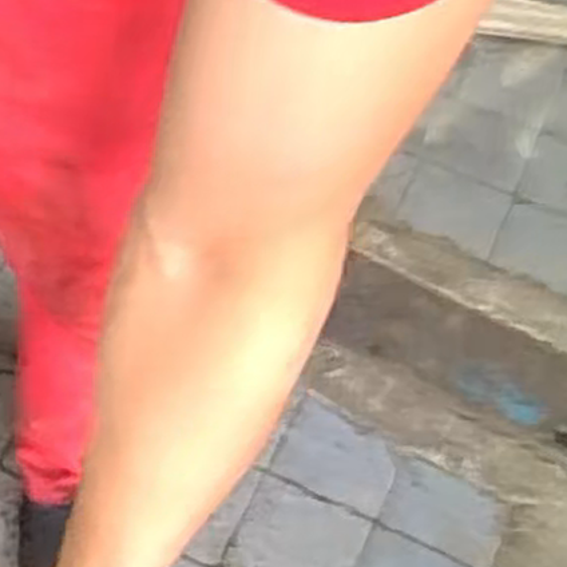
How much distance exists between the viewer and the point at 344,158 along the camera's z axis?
0.328 m

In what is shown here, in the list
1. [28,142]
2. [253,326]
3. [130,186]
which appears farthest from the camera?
[130,186]

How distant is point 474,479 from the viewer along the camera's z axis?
1307mm

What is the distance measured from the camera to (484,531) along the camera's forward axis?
4.150 ft

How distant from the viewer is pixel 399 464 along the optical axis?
1.320 metres

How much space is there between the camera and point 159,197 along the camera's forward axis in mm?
353

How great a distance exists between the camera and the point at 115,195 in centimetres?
72.3

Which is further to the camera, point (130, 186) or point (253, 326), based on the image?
point (130, 186)

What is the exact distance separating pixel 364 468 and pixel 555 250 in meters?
0.492

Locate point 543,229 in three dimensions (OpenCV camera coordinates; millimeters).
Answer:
(395, -77, 1593)

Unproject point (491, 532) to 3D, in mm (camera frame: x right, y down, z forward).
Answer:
(267, 320, 1265)

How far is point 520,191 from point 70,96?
43.32 inches

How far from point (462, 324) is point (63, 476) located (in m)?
0.648

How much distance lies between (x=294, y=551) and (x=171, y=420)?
33.30 inches

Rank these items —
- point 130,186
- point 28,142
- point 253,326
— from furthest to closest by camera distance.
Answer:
point 130,186
point 28,142
point 253,326

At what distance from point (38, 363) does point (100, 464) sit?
521mm

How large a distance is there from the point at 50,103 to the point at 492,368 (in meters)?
0.906

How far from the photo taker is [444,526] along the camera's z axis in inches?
49.51

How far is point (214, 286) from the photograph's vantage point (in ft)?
1.222

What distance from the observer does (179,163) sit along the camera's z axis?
332 millimetres

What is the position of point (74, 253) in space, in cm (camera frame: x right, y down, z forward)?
(-15.9, -2.2, 75.0)

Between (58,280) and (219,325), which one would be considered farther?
(58,280)
